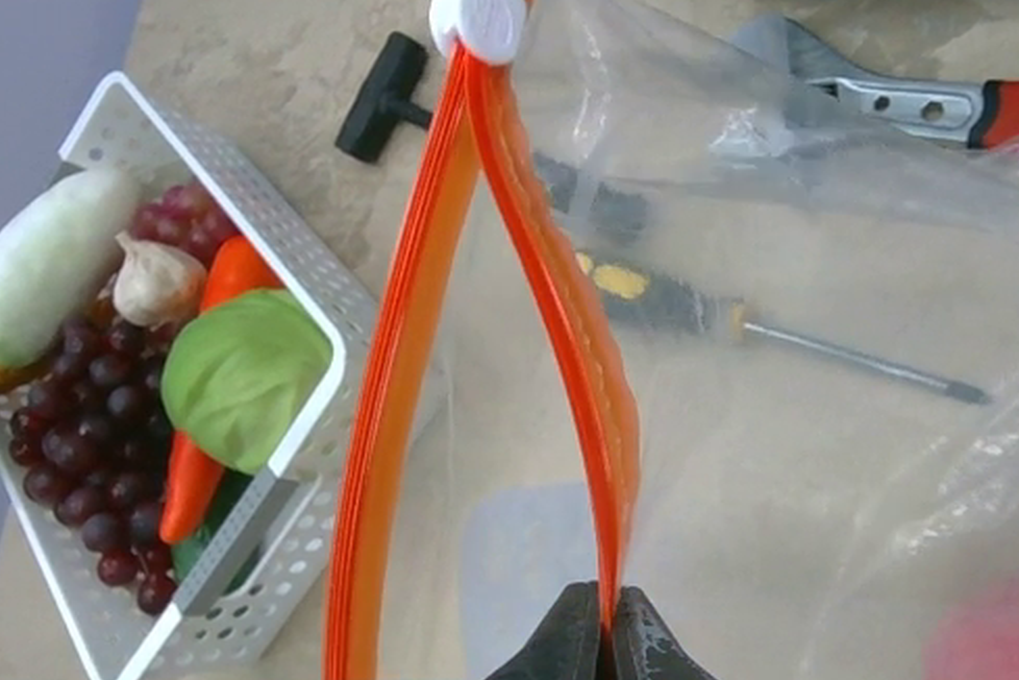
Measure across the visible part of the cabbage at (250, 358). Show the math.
Actual size ≈ 7.9 cm
Edge pixels: (194, 442), (293, 295)
Apparent size = √((293 - 194)² + (442 - 295)²) = 177 px
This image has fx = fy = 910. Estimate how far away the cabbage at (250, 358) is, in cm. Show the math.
Distance = focal length × actual size / apparent size = 910 × 7.9 / 177 = 40.6 cm
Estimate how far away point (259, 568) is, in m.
0.421
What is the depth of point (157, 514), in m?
0.463
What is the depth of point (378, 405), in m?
0.142
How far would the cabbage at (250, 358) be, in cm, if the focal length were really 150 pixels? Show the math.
Distance = focal length × actual size / apparent size = 150 × 7.9 / 177 = 6.7 cm
